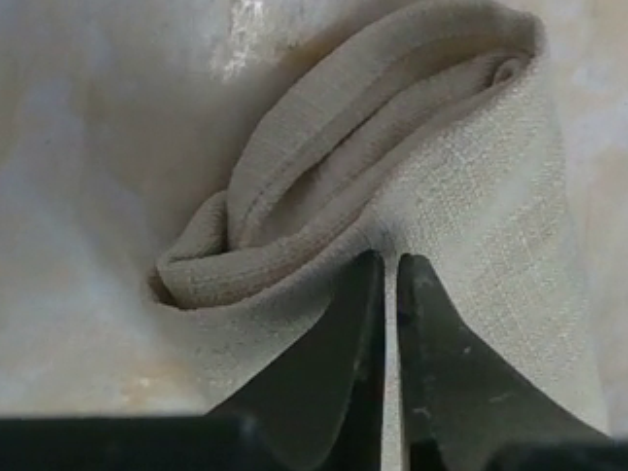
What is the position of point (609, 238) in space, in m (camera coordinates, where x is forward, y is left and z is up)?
(0.228, -0.083, -0.001)

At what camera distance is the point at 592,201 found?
21.6cm

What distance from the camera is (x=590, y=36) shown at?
18.7 cm

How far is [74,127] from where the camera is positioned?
0.458 feet

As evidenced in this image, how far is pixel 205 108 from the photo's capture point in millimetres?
149

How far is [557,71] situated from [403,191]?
0.07m

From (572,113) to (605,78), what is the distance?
0.039 ft

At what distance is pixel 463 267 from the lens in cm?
16.0

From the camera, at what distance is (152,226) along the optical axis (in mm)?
156

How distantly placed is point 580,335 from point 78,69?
124 mm

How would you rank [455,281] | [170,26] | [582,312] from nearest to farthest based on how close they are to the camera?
[170,26] < [455,281] < [582,312]

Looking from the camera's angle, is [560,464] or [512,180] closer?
[560,464]

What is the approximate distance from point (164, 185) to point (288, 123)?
0.99 inches

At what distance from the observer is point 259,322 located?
0.14 m

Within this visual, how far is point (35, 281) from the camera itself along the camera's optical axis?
15.0 cm

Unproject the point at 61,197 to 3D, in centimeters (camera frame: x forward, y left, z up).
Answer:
(14.5, 4.2, 0.7)

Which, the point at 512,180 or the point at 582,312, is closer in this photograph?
the point at 512,180

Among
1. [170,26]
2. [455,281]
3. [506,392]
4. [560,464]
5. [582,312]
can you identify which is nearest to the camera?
[560,464]

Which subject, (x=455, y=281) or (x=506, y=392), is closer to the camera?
(x=506, y=392)

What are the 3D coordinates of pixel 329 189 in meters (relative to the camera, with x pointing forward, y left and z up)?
(0.148, -0.003, 0.008)

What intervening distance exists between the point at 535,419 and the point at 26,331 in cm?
13.5

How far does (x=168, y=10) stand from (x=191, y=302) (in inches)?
1.95

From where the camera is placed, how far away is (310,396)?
0.09 m
